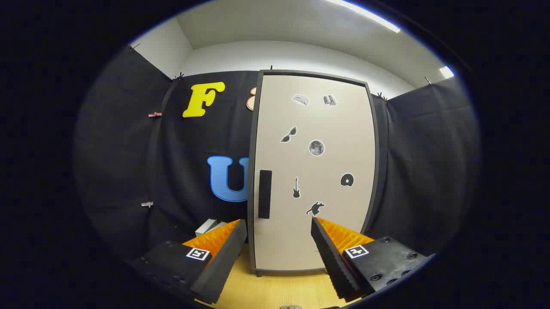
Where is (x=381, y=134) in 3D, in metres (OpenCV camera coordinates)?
(0.800, -0.232, 0.866)

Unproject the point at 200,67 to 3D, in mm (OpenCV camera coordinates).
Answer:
(-614, -828, 729)

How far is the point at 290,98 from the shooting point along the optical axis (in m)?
0.368

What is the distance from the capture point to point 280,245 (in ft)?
1.194

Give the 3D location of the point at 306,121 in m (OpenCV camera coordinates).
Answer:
(0.076, -0.122, 0.366)

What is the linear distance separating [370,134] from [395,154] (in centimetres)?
74.8

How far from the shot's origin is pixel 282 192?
36.3 centimetres

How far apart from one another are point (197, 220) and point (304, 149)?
85.9 cm

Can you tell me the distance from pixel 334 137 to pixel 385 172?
34.14 inches

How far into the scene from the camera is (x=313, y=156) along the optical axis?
363 mm

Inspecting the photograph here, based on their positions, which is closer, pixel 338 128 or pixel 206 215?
pixel 338 128

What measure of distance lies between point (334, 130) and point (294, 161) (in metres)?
0.151

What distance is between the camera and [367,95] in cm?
36.6

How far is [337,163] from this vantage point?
362 millimetres

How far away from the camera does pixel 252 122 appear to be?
36.9cm

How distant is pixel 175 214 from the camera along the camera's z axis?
705mm

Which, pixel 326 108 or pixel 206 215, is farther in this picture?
pixel 206 215

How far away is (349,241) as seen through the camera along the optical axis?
85mm

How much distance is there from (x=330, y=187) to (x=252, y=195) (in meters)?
0.214

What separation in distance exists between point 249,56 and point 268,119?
95.1cm
